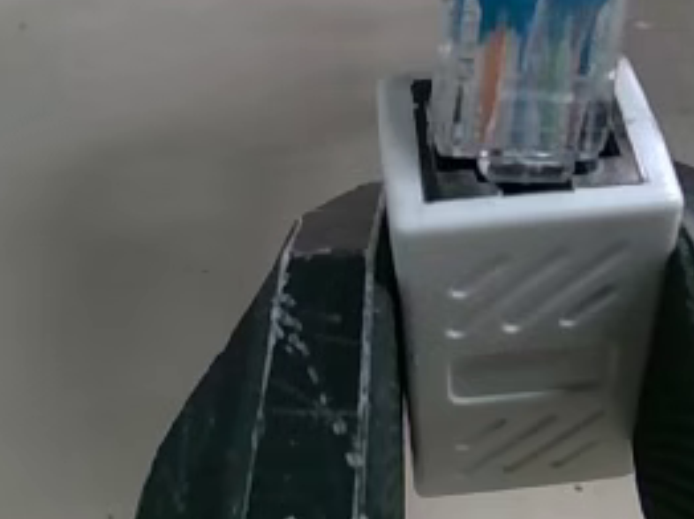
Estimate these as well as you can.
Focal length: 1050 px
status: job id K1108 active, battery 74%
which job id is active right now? job K1108
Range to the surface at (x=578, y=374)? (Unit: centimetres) 8.3
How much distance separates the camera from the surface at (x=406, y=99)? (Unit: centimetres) 8.3
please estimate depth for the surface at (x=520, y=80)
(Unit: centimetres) 7.4
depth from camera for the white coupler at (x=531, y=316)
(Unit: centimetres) 8.0
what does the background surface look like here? it's a plain, greyish-beige surface with a few tiny specks.
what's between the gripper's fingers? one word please coupler
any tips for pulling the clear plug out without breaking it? press its latch tab, then pull straight
